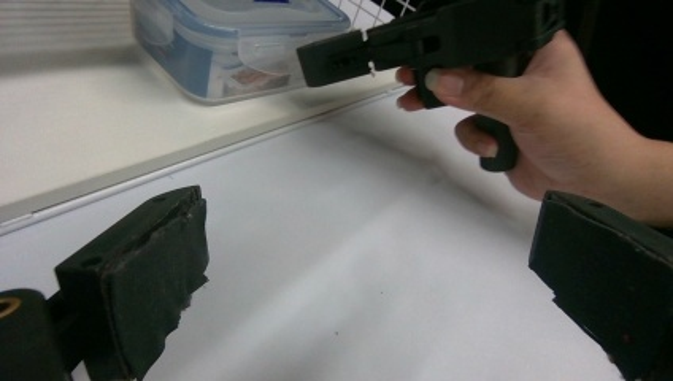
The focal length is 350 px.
Query: Estimate the camera's range to pixel (169, 118).
Result: approximately 18.7 cm
Query: Measure the straight-line distance from pixel (169, 118) to pixel (224, 188).
Result: approximately 4.9 cm
Query: i need the depth for pixel (224, 188)
Result: approximately 18.6 cm
